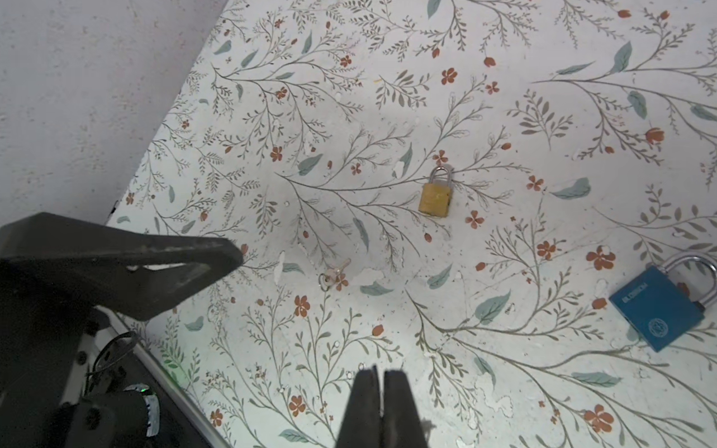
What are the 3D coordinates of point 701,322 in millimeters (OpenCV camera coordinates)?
(215, 57, 228)

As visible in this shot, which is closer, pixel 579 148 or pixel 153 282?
pixel 153 282

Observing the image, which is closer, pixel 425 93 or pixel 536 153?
pixel 536 153

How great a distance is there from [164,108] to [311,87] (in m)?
0.33

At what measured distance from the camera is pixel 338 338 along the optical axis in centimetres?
34.6

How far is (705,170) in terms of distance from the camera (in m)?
0.24

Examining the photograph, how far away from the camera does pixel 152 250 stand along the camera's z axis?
153 millimetres

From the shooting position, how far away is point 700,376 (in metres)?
0.23

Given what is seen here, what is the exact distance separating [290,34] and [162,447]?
0.44 metres

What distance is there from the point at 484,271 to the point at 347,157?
0.17 meters

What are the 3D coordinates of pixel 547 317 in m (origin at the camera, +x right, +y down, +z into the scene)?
(0.137, 0.061, 0.270)

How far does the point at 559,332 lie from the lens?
0.869ft

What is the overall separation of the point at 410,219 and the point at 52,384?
0.25 metres

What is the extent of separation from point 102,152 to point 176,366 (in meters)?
0.35

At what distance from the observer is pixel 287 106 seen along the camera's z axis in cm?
43.9

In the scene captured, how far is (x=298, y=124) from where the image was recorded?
0.42 meters

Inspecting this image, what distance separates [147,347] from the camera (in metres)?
0.46

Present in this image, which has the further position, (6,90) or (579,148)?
(6,90)

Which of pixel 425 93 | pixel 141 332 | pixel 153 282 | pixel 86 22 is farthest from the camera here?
pixel 86 22

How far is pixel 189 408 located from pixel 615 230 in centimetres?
41.2

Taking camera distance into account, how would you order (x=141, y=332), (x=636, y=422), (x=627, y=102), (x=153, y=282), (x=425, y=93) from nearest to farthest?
(x=153, y=282) → (x=636, y=422) → (x=627, y=102) → (x=425, y=93) → (x=141, y=332)

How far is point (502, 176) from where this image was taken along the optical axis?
304mm

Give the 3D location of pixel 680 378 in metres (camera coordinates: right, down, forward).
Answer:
(0.199, 0.088, 0.229)
